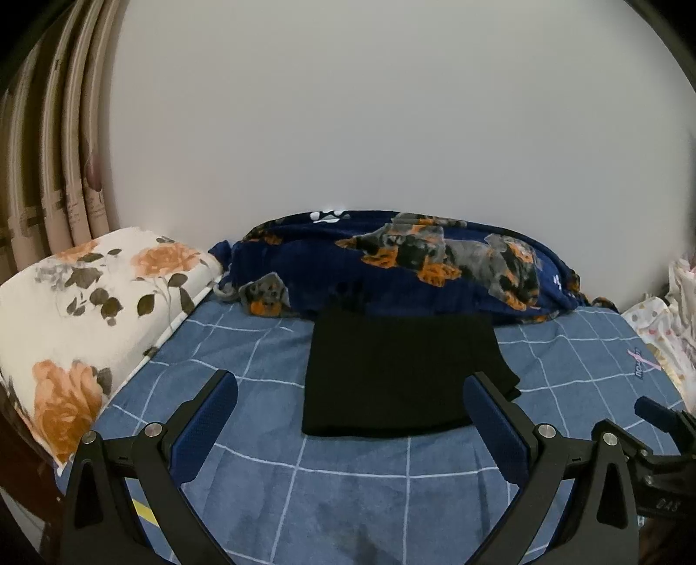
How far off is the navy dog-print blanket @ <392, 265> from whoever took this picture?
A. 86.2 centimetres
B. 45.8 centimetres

B.

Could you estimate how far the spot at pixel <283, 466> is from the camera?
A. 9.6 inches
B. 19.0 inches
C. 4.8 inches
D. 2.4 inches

A.

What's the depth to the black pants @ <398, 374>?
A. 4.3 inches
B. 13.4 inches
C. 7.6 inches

B.

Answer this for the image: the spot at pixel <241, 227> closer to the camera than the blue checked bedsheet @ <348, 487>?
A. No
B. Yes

A.

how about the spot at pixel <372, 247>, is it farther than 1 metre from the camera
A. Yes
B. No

B.

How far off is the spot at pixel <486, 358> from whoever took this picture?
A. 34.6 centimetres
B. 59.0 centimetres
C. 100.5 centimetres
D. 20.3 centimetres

A.

